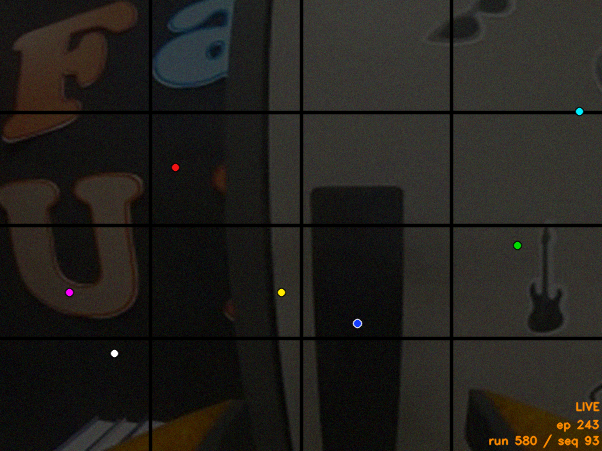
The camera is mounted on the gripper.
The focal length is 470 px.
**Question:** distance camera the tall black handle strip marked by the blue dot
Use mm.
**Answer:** 163

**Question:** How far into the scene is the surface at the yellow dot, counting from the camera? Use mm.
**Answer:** 183

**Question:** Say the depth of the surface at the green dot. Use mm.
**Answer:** 173

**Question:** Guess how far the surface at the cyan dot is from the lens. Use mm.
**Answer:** 163

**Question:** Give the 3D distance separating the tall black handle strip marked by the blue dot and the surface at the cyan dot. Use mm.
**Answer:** 134

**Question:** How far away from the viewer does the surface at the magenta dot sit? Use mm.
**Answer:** 759

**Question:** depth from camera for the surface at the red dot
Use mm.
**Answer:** 722

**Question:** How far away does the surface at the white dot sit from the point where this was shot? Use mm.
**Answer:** 718

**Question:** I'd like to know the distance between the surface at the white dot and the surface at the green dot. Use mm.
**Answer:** 719

